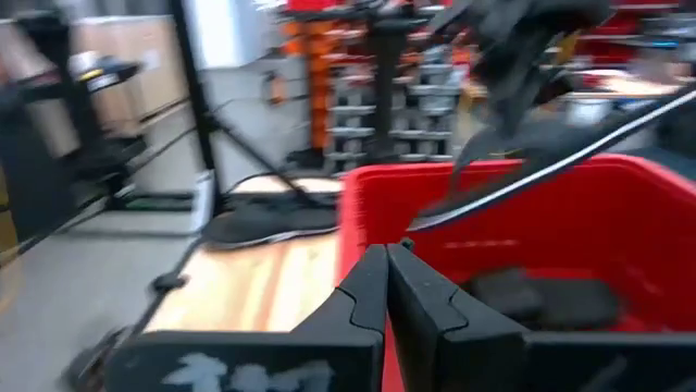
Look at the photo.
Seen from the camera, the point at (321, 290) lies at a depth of 59.7 centimetres.
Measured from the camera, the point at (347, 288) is 7.4 centimetres away.
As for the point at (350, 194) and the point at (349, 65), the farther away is the point at (349, 65).
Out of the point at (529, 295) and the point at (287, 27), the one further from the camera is the point at (287, 27).
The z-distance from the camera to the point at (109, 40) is 331.1 centimetres.
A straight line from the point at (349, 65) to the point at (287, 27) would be 59.3 centimetres long.
